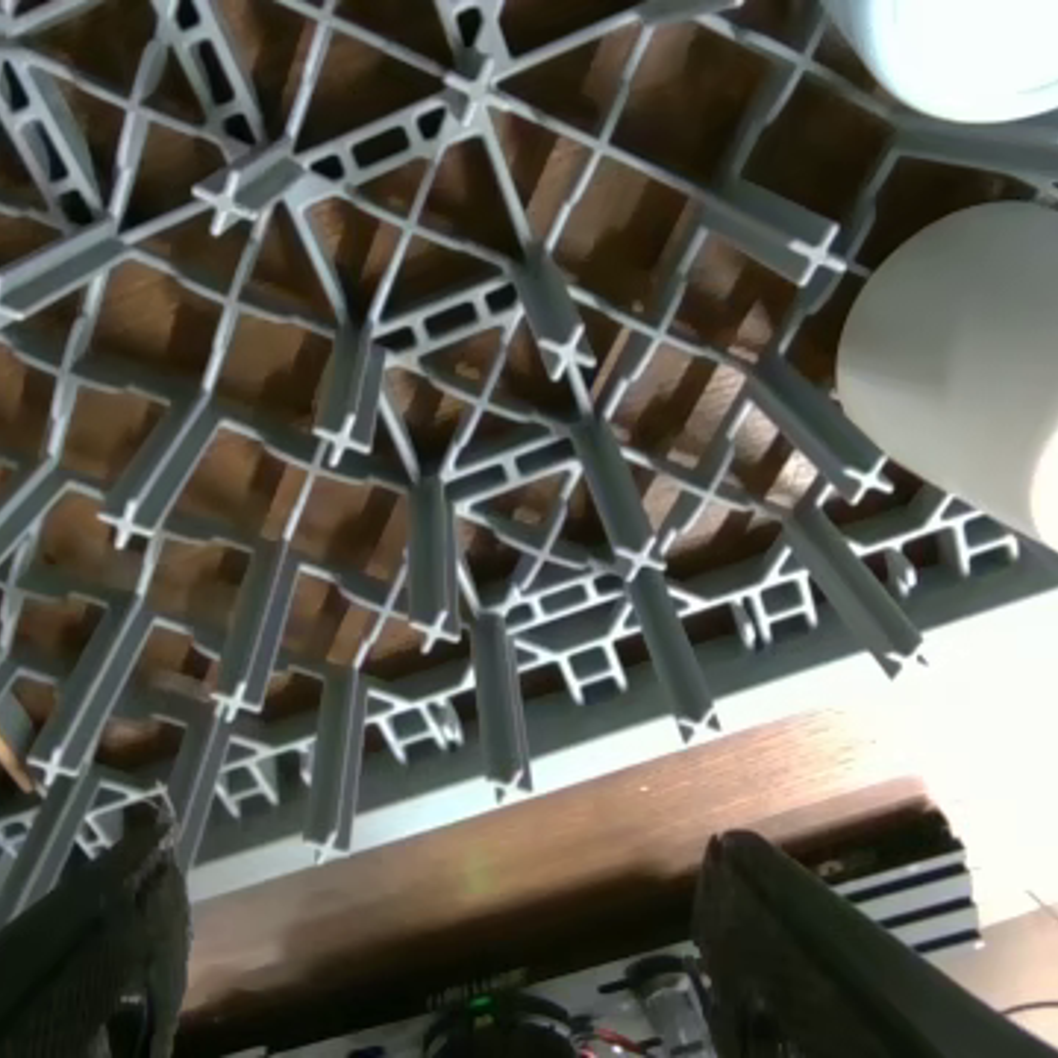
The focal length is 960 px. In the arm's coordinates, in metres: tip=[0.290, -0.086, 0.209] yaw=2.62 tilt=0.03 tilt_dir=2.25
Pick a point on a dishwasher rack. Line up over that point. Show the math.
Dishwasher rack: at (398, 442)
Going straight down, the gripper lands at: (429, 354)
Offset right in the picture ≈ -0.010 m
Offset up in the picture ≈ -0.027 m
Picture right, in the arm's axes = (cos(yaw), sin(yaw)) = (cos(2.62), sin(2.62)) = (-0.867, 0.498)
Picture up, in the arm's axes = (-sin(yaw), cos(yaw)) = (-0.498, -0.867)
Move = offset right × picture right + offset up × picture up = -0.010 × (-0.867, 0.498) + (-0.027) × (-0.498, -0.867) = (0.022, 0.018) m
New position = tip + move = (0.290, -0.086) + (0.022, 0.018) = (0.312, -0.068) m
Distance to move = √(0.022² + 0.018²) = 0.028 m
Lined up before moving (within 0.02 m)? 0.028 ≥ 0.02, so no
